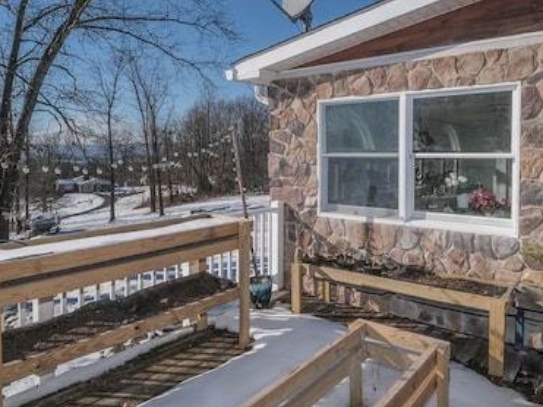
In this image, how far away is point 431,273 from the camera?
3.96 meters

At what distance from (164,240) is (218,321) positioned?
59.8 inches

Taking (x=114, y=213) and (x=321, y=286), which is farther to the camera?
(x=114, y=213)

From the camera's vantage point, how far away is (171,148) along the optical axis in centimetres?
2240

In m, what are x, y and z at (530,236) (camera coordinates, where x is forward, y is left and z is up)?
(3.48, -2.11, -0.26)

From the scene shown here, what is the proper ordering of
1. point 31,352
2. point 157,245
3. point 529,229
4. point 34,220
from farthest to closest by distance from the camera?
1. point 34,220
2. point 529,229
3. point 157,245
4. point 31,352

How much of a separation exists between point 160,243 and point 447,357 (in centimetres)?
185

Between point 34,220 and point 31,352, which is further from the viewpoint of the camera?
point 34,220

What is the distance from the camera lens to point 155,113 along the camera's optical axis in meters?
20.5

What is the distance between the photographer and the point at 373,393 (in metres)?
2.85

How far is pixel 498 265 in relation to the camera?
3.65m

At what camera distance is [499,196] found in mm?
3711

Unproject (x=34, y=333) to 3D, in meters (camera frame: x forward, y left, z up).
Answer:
(2.63, 1.47, -0.79)

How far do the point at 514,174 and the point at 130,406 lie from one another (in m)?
3.39

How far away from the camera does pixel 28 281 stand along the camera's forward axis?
224 cm

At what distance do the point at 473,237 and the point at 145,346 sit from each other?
2.96 metres

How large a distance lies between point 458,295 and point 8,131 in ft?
31.0

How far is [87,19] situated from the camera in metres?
9.65

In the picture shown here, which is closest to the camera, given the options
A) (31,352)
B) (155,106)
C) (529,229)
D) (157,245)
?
(31,352)

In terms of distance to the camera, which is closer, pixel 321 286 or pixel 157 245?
pixel 157 245

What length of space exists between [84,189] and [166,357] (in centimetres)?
2675

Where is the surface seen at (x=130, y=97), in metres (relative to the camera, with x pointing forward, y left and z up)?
(19.39, 6.58, 4.99)

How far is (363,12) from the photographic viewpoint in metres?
3.76
